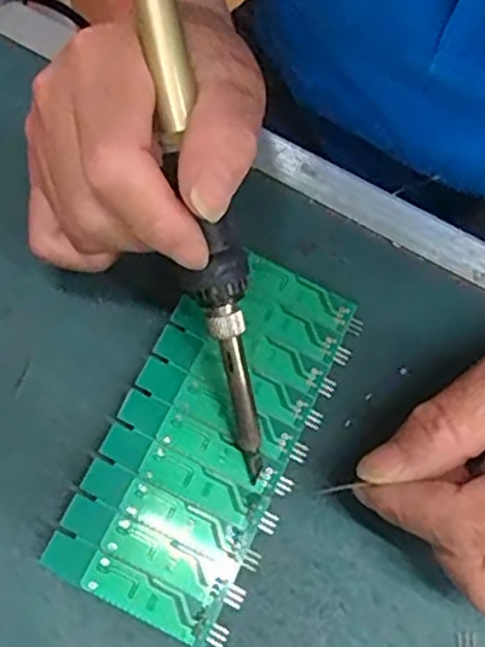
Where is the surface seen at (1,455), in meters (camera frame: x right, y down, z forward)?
(-0.091, 0.050, 0.278)

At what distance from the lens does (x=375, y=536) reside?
0.279 meters

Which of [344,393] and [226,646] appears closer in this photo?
[226,646]

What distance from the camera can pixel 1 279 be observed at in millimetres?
300

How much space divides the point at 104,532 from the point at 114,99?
14.6 centimetres

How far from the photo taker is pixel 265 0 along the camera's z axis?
0.355 metres

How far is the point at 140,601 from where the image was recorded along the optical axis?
25.6cm

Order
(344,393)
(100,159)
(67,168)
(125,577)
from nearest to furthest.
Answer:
(100,159)
(67,168)
(125,577)
(344,393)

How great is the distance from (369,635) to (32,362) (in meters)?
0.160

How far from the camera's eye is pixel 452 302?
30.9 centimetres

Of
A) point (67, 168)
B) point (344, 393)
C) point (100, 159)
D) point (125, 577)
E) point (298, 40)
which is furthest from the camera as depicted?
point (298, 40)

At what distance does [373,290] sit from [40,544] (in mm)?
162

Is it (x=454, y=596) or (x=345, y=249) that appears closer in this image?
(x=454, y=596)

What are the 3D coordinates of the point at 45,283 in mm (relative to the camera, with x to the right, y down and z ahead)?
(-80, -16, 299)

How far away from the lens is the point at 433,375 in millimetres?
300

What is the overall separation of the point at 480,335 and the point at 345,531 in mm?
96

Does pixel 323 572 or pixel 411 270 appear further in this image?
pixel 411 270

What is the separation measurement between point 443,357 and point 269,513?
3.70 inches

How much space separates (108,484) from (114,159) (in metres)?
0.117

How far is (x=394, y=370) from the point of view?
299 millimetres

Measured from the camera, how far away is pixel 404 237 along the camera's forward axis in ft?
1.035

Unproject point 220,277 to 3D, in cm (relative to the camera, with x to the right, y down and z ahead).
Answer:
(-0.7, -1.5, 24.0)

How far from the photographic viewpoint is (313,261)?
0.312m
